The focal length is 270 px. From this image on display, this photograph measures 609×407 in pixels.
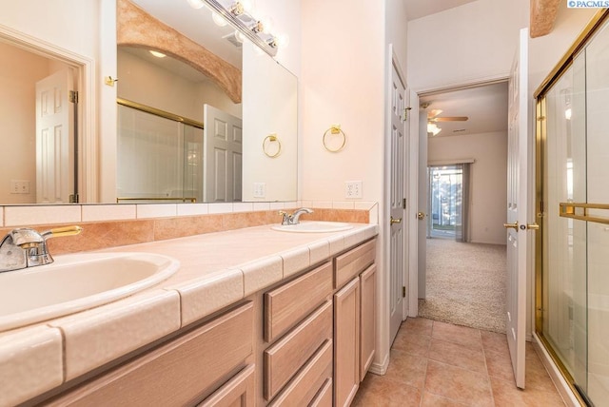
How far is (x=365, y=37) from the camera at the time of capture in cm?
174

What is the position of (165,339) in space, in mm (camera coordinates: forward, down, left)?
(455, 226, 231)

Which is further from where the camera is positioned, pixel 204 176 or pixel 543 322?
pixel 543 322

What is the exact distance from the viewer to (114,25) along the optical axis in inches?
37.1

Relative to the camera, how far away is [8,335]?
0.30 metres

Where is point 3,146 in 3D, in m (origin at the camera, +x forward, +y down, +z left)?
(0.70, -0.14, 0.76)

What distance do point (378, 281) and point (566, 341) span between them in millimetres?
1184

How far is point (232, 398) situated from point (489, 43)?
9.42 feet

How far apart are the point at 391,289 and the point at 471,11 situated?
2.34m

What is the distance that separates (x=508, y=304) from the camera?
190 cm

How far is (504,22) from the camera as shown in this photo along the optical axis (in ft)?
7.12

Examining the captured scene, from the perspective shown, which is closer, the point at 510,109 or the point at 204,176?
the point at 204,176

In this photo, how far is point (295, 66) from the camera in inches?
76.4

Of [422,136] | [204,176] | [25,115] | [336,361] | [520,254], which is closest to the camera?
[25,115]

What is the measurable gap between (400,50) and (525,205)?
4.80 ft

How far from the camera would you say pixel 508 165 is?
201cm

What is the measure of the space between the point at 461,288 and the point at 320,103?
2.75 metres

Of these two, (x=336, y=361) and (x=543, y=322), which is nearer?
(x=336, y=361)

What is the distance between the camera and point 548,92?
1.94m

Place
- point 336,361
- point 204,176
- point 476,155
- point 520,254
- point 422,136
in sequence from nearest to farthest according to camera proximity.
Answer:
1. point 336,361
2. point 204,176
3. point 520,254
4. point 422,136
5. point 476,155

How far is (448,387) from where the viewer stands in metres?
1.55

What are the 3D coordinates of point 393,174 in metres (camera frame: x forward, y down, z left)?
(1.94, -0.21, -0.63)

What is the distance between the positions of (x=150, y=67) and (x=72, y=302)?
3.27 ft
